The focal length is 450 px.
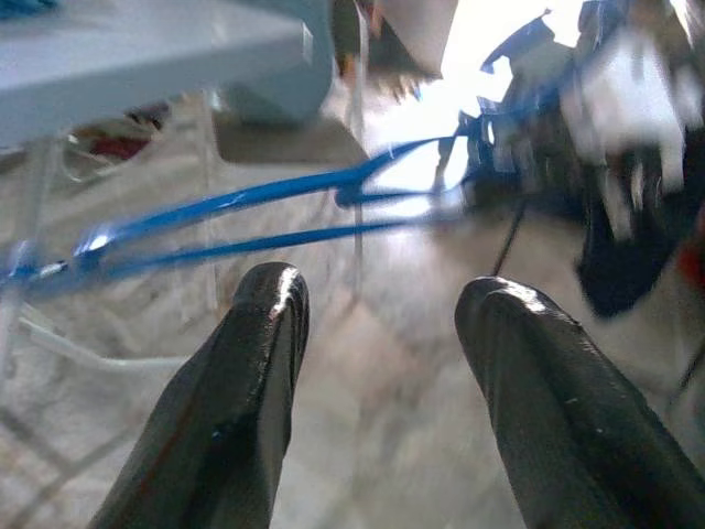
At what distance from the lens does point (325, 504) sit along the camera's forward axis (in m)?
0.833

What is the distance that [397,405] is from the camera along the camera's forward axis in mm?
1014

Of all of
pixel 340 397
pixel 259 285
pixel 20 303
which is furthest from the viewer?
pixel 340 397

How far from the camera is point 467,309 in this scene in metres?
0.094

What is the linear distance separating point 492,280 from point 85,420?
3.250ft

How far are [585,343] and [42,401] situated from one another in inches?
41.68

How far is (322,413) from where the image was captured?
3.161 ft

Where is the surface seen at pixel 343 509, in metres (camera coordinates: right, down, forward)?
(-0.024, 0.456, 0.832)

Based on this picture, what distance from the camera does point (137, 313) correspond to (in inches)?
42.01

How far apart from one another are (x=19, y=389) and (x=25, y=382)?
0.015 m

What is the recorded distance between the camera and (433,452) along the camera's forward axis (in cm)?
94.3

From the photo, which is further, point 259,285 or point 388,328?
point 388,328

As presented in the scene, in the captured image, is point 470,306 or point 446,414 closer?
point 470,306

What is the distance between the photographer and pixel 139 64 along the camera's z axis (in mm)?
379

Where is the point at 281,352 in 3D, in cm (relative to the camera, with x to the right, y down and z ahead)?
(-1.2, 1.4, 7.2)

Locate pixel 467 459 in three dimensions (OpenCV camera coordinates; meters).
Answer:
(0.236, 0.412, 0.946)

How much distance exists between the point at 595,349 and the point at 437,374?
107.6 centimetres

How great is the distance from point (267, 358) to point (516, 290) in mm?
49

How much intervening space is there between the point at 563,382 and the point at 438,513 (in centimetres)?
92.0

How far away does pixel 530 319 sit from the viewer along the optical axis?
0.254ft

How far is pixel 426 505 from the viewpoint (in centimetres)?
85.9

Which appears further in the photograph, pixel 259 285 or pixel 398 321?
pixel 398 321

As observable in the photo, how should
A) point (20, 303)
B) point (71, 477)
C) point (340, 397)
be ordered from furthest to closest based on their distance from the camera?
1. point (340, 397)
2. point (71, 477)
3. point (20, 303)
